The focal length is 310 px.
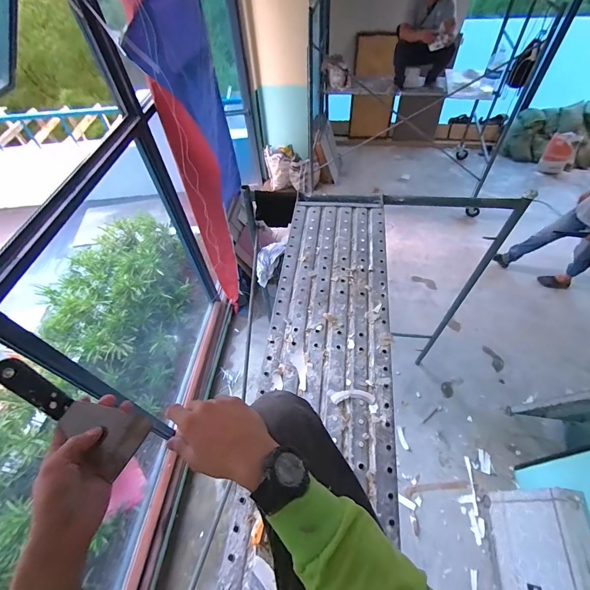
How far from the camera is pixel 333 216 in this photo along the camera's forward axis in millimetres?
1302

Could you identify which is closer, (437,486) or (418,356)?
(437,486)

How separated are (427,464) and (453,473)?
6.59 inches

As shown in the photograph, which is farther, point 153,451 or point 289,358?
point 153,451

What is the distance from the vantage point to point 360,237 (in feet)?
3.999

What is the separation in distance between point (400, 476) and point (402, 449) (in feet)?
0.558

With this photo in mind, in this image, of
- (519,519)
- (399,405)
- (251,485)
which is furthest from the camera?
(399,405)

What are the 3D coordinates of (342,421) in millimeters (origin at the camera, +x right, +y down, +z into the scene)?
(124, 331, 827)

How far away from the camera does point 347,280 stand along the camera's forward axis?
1094mm

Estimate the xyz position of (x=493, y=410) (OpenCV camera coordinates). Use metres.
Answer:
(1.527, 0.890, 2.417)

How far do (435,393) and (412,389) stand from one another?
19.4 centimetres

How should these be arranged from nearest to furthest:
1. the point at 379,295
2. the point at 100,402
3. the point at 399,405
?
the point at 100,402
the point at 379,295
the point at 399,405

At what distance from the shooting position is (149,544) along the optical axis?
1.838m

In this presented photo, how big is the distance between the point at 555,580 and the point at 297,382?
5.666 ft

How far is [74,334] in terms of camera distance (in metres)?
2.301

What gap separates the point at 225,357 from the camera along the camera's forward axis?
2.713 m

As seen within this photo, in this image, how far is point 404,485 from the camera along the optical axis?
2118 mm

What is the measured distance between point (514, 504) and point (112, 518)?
7.956ft

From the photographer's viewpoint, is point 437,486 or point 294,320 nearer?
point 294,320

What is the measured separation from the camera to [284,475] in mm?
313

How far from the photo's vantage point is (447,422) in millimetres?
2369

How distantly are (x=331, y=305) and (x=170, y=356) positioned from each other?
1.763m

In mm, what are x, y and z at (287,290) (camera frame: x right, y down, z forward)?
(-25, -15, 1085)
